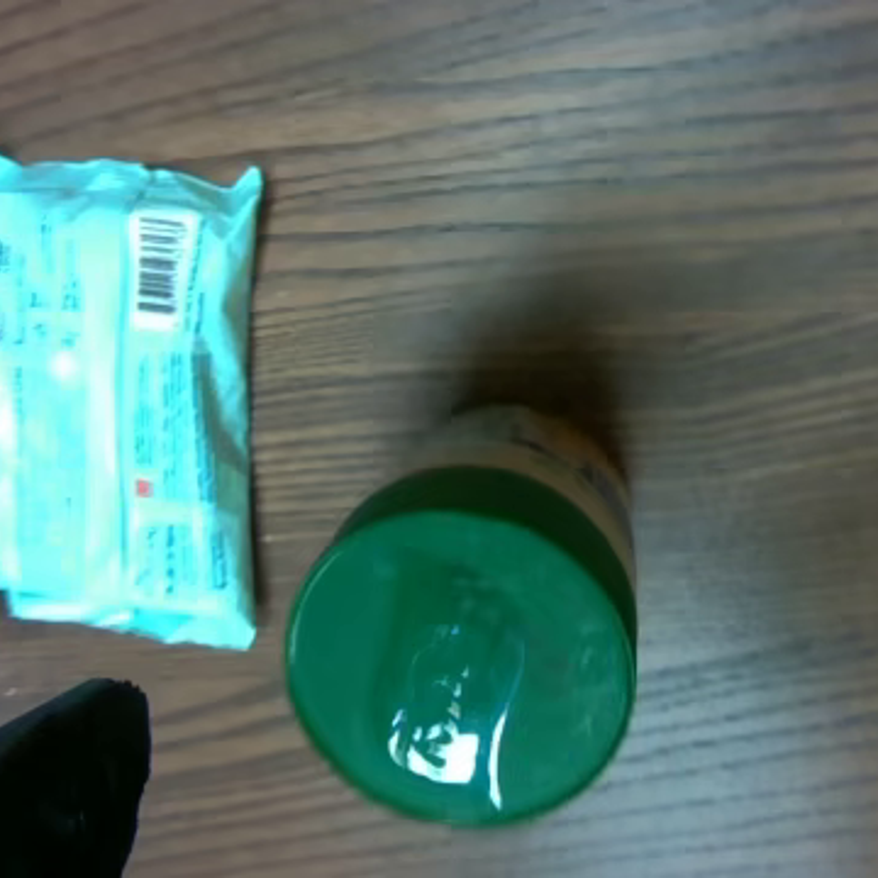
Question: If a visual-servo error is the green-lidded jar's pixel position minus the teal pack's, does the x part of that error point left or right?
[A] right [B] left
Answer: [A] right

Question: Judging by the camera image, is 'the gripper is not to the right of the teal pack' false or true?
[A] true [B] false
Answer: [B] false

